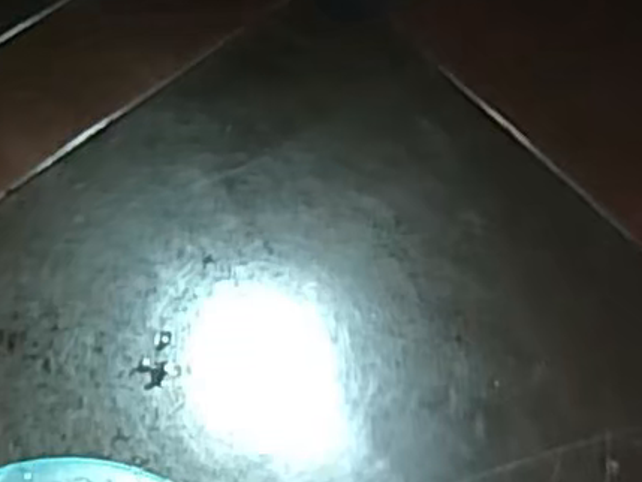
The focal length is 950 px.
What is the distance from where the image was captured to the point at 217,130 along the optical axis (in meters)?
0.575

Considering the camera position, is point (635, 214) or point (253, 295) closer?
point (253, 295)

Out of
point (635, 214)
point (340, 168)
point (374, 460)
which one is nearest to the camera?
point (374, 460)

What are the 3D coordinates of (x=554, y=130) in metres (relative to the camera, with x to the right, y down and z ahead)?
(0.240, -0.114, 0.974)

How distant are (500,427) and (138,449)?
193 millimetres

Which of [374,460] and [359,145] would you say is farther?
[359,145]

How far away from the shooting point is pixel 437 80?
610 mm

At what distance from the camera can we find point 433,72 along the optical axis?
2.004 ft

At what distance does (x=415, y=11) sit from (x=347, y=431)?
278mm

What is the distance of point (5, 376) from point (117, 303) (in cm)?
7.0

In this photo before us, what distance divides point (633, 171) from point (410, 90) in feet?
1.351

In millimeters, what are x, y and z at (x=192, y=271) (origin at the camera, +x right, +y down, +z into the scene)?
(-74, 17, 542)

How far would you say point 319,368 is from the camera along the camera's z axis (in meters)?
0.526

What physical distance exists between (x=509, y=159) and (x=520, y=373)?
0.134m

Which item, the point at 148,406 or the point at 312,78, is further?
the point at 312,78

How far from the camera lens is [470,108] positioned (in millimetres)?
607

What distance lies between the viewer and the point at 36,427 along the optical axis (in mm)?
500

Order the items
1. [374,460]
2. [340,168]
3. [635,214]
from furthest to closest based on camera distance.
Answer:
[635,214] → [340,168] → [374,460]

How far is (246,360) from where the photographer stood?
527mm

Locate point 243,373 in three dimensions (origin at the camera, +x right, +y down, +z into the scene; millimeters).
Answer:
(-43, 71, 525)

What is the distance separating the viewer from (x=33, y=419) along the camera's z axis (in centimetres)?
50.1

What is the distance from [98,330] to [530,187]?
27.0 cm

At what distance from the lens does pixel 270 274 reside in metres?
0.548
